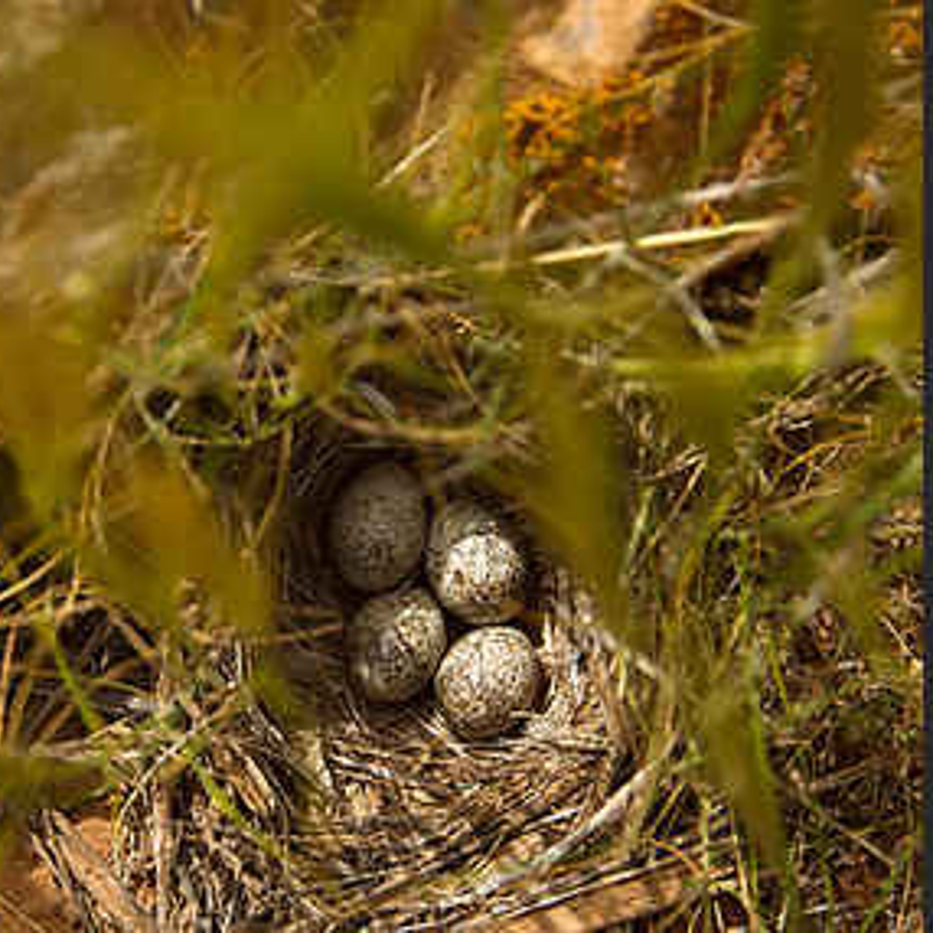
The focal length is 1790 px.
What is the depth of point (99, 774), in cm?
27.1
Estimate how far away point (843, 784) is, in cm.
26.1
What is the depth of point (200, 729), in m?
0.266
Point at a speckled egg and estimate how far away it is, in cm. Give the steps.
Position in the image: (376, 526)
Edge pixels: (367, 592), (389, 461)
Apparent size = sqrt((389 - 367)^2 + (592 - 461)^2) = 133 px
Physical size ≈ 2.1 cm
Depth = focal length * physical size / apparent size = 1790 * 2.1 / 133 = 28.3 cm
